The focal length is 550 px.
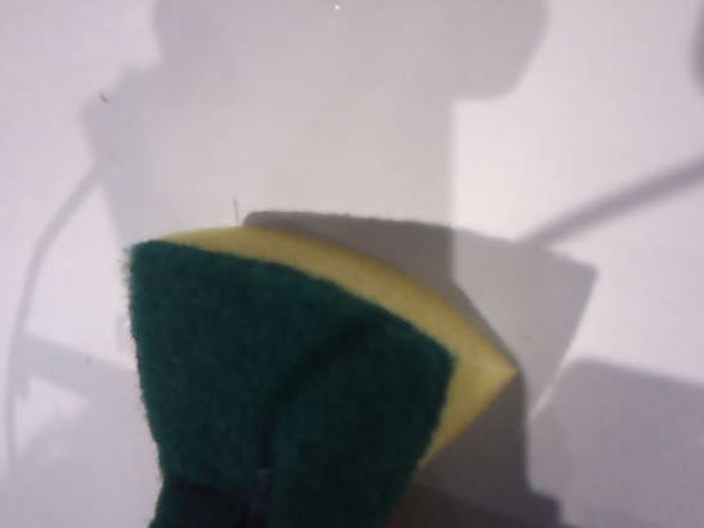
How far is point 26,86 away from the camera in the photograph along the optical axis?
164mm

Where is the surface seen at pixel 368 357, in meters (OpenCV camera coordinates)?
(0.003, 0.015, 0.086)

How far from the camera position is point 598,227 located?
0.311 feet

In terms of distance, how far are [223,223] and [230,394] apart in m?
0.048

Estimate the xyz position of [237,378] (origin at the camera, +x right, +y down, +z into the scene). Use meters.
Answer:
(-0.020, 0.020, 0.096)

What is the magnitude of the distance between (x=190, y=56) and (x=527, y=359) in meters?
0.104

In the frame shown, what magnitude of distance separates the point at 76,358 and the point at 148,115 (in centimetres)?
7.0

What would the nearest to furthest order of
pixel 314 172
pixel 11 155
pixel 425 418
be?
pixel 425 418 < pixel 314 172 < pixel 11 155

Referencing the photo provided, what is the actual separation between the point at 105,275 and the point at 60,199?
0.028 meters

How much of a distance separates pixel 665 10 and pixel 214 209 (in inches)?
3.86

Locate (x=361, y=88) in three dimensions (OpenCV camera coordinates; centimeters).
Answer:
(0.2, -3.6, 11.5)

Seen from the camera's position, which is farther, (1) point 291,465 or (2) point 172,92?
(2) point 172,92

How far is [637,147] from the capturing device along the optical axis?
0.302ft

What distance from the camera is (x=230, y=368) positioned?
0.318 feet

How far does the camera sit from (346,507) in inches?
3.32

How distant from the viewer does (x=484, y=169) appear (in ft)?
0.339

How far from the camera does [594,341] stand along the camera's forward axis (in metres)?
0.095

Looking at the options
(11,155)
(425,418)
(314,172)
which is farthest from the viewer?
(11,155)

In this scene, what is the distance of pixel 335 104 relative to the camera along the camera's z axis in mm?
117

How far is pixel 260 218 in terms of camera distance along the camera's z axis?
12.6 cm

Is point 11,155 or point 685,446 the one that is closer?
point 685,446
